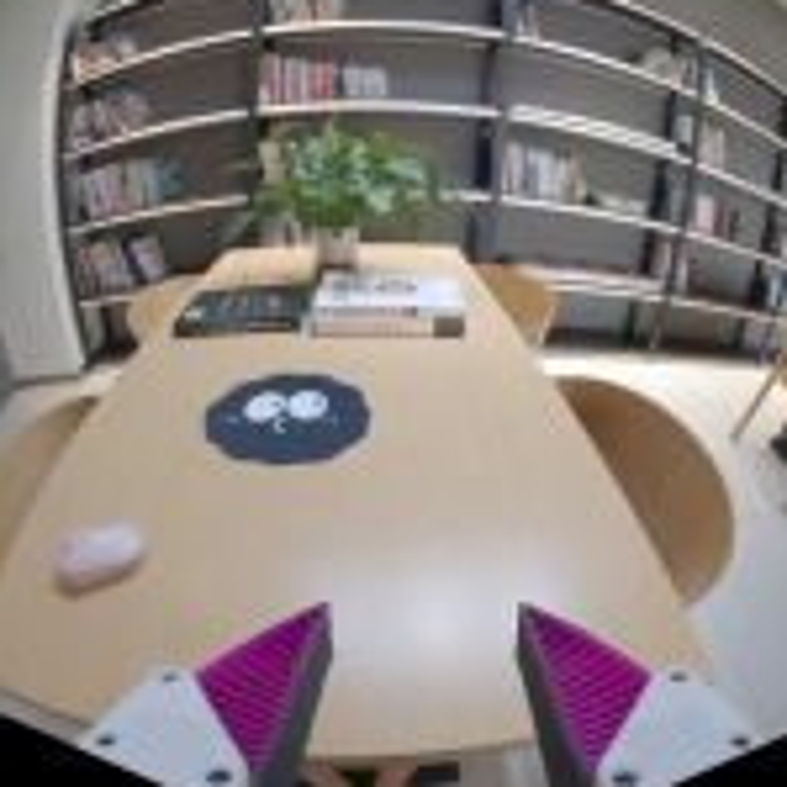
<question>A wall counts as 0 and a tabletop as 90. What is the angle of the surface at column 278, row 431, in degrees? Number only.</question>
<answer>89</answer>
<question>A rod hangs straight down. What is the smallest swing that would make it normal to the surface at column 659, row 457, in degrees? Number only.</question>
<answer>69</answer>
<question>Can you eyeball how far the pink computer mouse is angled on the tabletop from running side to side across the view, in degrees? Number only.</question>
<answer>35</answer>
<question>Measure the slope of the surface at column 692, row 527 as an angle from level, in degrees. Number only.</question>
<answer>69</answer>
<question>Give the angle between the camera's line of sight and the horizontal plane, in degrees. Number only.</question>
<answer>32</answer>
